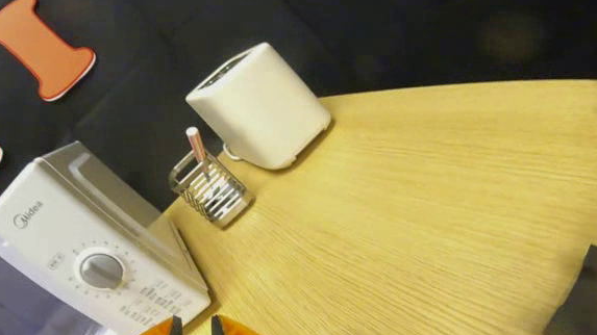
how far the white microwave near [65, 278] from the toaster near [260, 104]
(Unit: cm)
31.3
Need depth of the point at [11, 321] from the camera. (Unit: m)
0.354
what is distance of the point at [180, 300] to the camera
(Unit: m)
0.278
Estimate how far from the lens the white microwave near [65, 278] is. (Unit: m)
0.224
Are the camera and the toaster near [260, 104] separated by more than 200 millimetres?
yep
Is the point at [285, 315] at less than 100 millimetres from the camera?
nope
